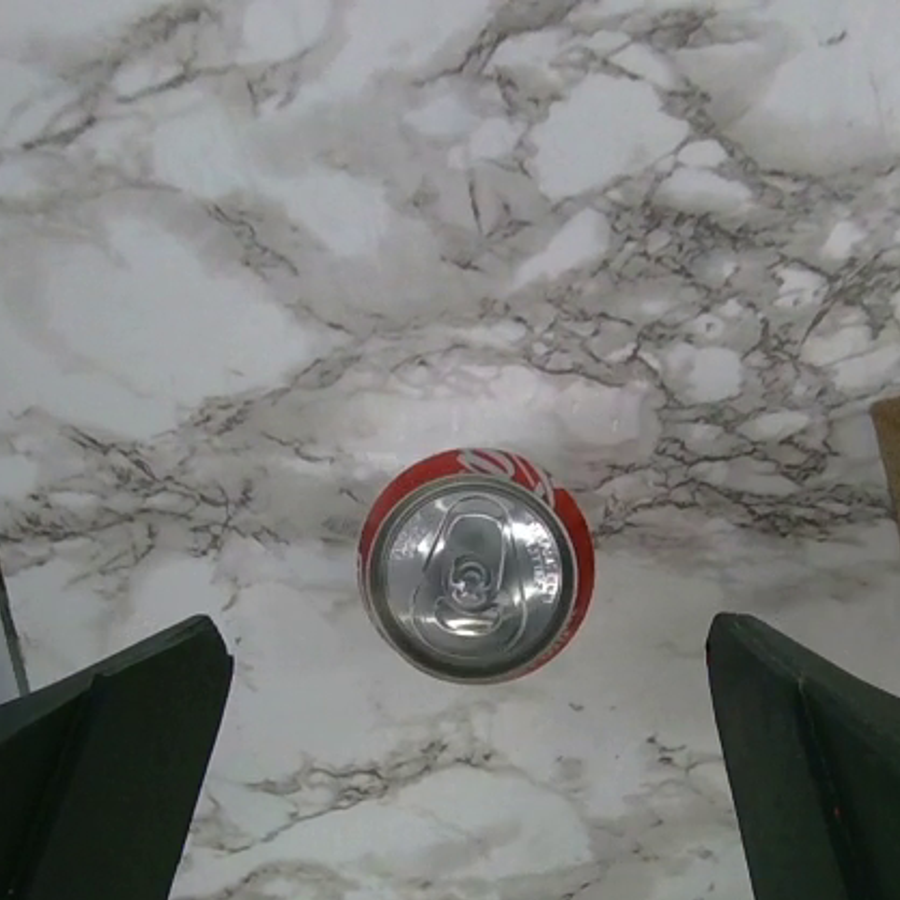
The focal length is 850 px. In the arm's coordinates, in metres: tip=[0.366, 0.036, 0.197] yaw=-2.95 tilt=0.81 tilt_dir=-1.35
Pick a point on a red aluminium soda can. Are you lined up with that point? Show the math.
Red aluminium soda can: at (479, 550)
Going straight down, the gripper lands at: (483, 584)
Gap right in the image: about -0.001 m
Gap up in the image: about 0.008 m
Image right, in the arm's axes = (cos(yaw), sin(yaw)) = (cos(-2.95), sin(-2.95)) = (-0.982, -0.190)
Image up, in the arm's axes = (-sin(yaw), cos(yaw)) = (0.190, -0.982)
Move = gap right * image right + gap up * image up = -0.001 * (-0.982, -0.190) + 0.008 * (0.190, -0.982) = (0.003, -0.008) m
New position = tip + move = (0.366, 0.036) + (0.003, -0.008) = (0.369, 0.028) m
Distance to move = sqrt(0.003^2 + (-0.008)^2) = 0.009 m
Lined up (within 0.02 m)? 0.009 < 0.02, so yes
